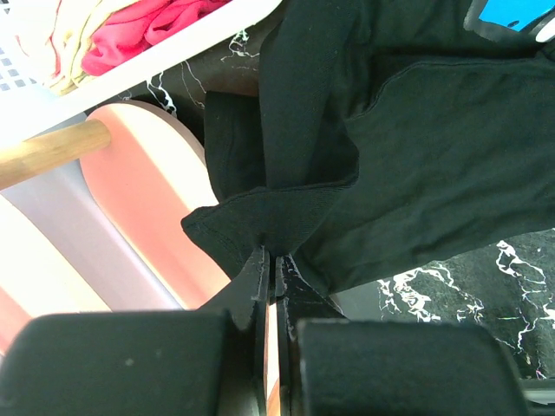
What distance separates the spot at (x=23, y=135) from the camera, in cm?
27.8 cm

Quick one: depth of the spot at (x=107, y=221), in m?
0.420 m

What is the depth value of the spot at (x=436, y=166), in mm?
268 mm

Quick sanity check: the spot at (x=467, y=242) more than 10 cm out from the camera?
yes

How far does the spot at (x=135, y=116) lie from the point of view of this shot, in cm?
32.3 cm

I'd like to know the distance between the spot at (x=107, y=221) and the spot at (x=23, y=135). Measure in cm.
16.1 cm

